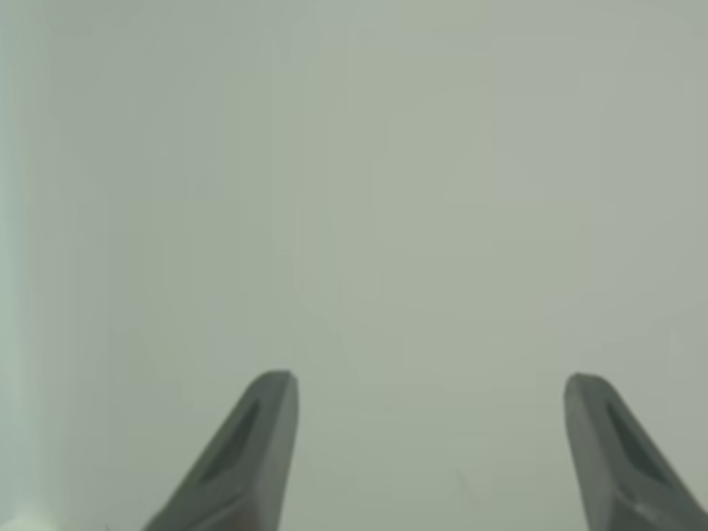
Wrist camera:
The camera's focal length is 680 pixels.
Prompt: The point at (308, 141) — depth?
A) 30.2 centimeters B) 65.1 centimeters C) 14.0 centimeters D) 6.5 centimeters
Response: B

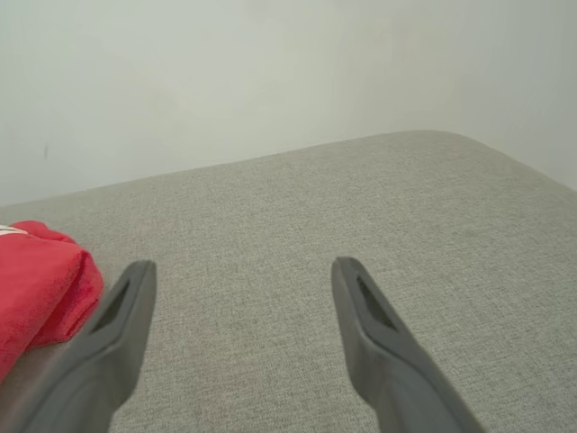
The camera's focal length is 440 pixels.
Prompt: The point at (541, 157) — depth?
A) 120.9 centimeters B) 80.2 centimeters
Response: B

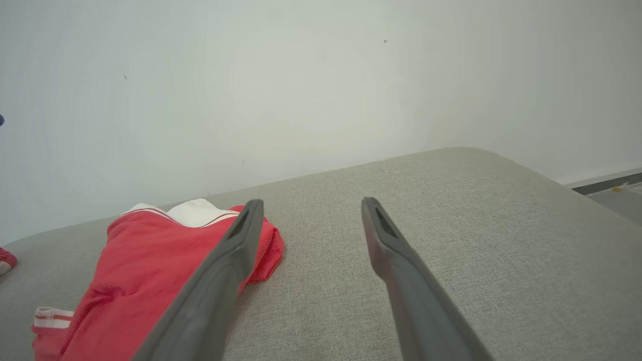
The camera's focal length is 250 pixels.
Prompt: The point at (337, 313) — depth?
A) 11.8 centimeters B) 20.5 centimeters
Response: B

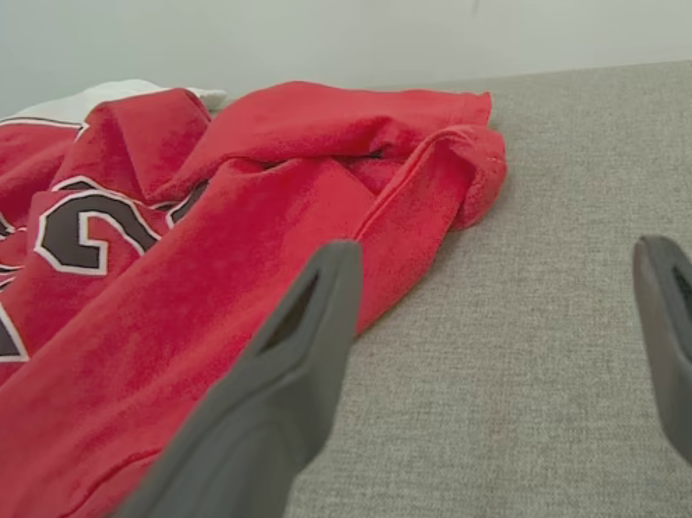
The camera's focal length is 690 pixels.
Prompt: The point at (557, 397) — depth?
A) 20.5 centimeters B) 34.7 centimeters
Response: A

